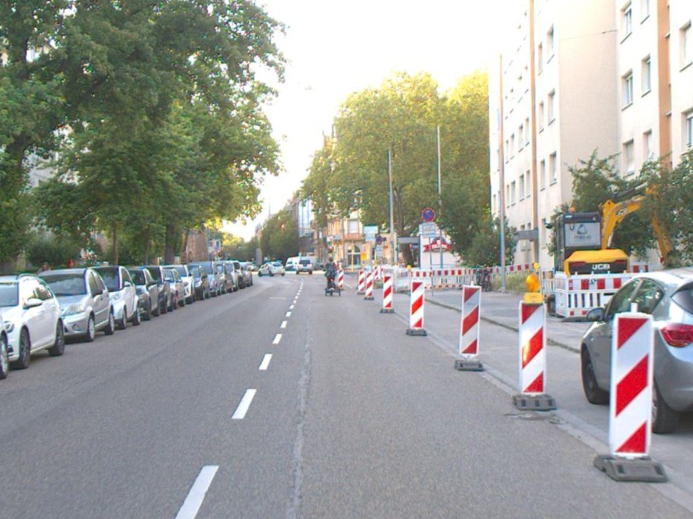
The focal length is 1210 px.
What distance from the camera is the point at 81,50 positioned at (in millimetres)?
34720

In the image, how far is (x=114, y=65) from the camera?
37.1 m

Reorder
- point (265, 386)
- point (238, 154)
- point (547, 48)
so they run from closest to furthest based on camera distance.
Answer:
point (265, 386), point (547, 48), point (238, 154)

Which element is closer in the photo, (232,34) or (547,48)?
(232,34)

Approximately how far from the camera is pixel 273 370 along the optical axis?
17872mm

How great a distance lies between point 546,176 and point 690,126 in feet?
63.5

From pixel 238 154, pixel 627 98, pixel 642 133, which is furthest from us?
pixel 238 154

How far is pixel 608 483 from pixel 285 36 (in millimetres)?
32606

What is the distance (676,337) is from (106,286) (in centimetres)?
1880

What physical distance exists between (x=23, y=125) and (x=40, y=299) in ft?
51.7

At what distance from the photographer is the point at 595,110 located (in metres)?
53.5

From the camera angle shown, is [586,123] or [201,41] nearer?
[201,41]

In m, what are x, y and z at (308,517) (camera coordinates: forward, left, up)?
(7.49, 0.24, -1.53)

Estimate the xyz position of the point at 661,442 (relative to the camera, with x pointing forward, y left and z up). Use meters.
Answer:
(10.65, -2.78, -1.54)

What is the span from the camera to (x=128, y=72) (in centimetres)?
3709

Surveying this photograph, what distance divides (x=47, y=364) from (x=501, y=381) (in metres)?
7.41

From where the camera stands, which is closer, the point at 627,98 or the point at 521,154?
the point at 627,98

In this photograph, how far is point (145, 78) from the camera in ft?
122

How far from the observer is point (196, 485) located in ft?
28.2

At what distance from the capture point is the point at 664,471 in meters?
8.98

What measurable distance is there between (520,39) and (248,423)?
2436 inches

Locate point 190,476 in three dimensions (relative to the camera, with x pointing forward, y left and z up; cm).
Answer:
(887, 115, -152)

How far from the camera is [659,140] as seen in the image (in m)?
45.2
